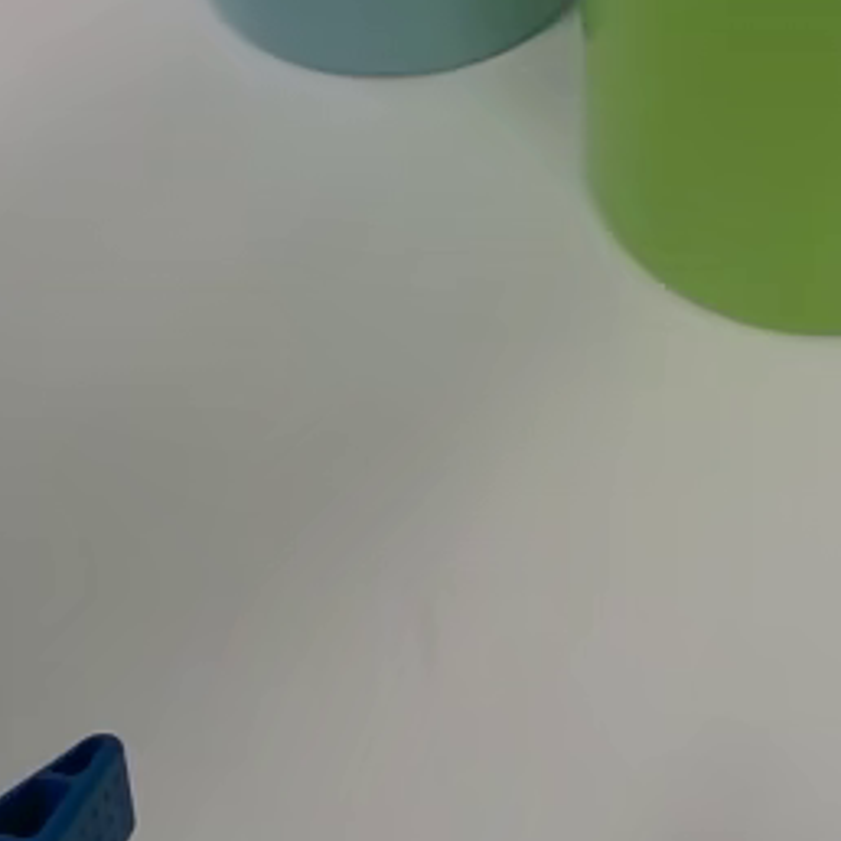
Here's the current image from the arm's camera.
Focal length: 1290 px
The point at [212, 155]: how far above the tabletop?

Its height is 0 mm.

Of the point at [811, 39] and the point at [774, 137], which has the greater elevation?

It's the point at [811, 39].

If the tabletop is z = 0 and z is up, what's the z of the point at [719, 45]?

Its height is 101 mm.

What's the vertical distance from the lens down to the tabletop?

It's 311 mm up.

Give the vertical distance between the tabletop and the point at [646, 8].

Its height is 100 mm.

